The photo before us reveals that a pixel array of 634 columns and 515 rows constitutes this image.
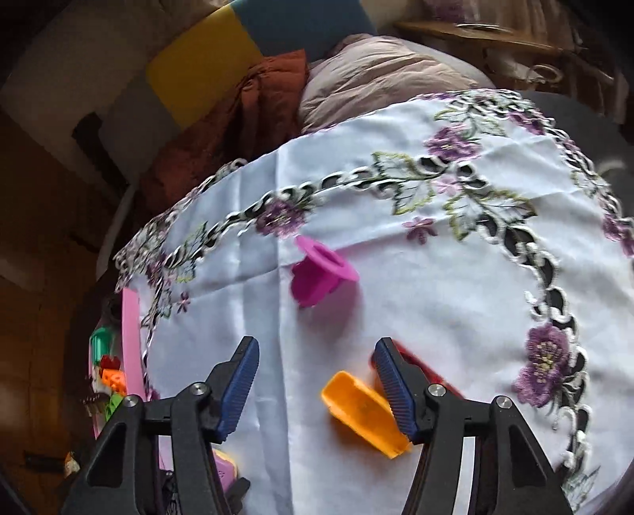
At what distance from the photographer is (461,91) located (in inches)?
9.49

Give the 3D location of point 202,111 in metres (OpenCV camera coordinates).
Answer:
(-0.386, -0.565, 0.622)

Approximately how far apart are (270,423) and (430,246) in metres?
0.193

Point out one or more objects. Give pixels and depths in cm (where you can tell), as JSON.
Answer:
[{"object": "red cylinder", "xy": [426, 368]}, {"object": "pink tray", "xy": [130, 340], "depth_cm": 25.5}]

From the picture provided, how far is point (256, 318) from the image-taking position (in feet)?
0.705

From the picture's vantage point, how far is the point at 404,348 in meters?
0.152

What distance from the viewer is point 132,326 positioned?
0.901 feet

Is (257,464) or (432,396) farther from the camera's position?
(257,464)

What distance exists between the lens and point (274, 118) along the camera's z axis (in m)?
0.438

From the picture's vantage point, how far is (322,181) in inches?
10.10

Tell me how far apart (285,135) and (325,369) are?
468 mm

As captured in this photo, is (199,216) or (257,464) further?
(199,216)

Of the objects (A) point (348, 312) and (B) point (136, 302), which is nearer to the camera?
(A) point (348, 312)

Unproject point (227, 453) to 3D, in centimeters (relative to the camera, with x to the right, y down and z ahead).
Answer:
(-7.8, 15.7, 16.5)

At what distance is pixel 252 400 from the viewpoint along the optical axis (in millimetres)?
181

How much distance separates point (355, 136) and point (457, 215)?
17.2 centimetres

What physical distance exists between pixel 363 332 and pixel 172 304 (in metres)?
0.237

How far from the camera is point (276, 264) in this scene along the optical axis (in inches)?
9.10
